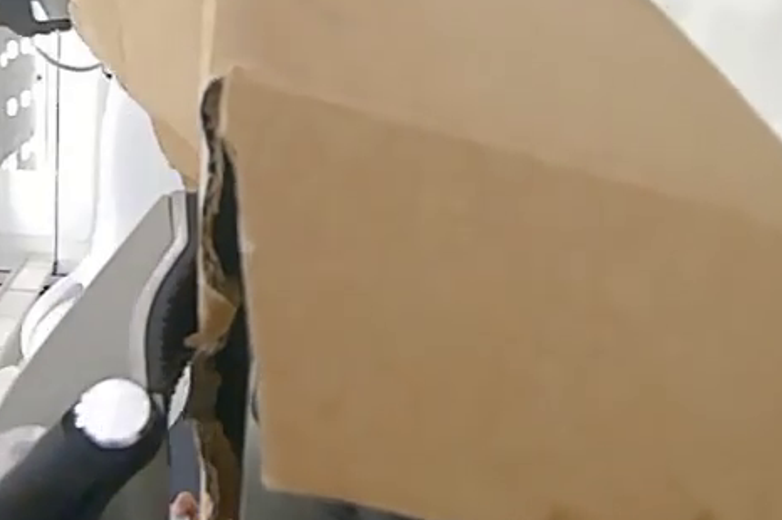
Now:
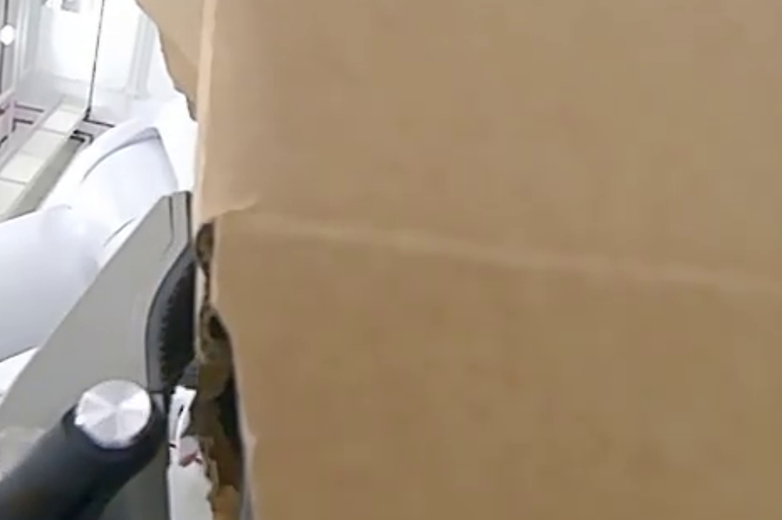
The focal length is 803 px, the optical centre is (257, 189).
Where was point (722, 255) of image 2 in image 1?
moved
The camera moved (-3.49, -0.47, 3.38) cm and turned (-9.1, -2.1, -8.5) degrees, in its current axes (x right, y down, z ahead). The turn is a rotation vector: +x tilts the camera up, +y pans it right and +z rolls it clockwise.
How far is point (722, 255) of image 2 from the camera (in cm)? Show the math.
Match in image 1: it moved, so can't triangulate
Estimated depth: about 6.7 cm
